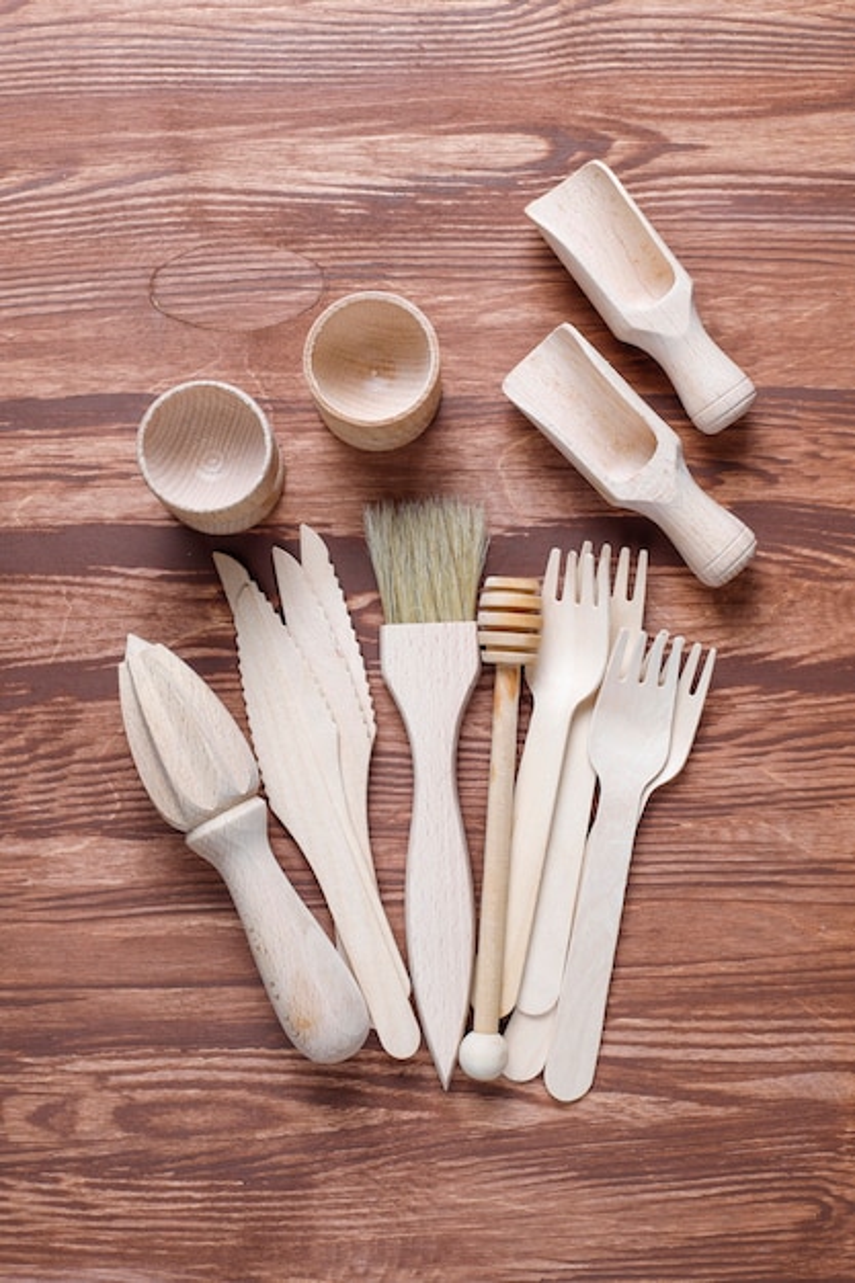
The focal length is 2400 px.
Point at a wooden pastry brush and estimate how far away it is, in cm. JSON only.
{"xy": [431, 720], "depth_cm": 70.5}
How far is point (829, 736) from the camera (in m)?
0.710
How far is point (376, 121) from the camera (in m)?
0.731
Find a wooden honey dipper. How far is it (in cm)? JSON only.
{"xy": [509, 658], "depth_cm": 69.8}
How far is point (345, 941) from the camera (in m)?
0.701
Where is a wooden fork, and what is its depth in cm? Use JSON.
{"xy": [566, 853], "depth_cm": 70.3}
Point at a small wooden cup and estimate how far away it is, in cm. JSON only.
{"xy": [374, 369], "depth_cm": 71.6}
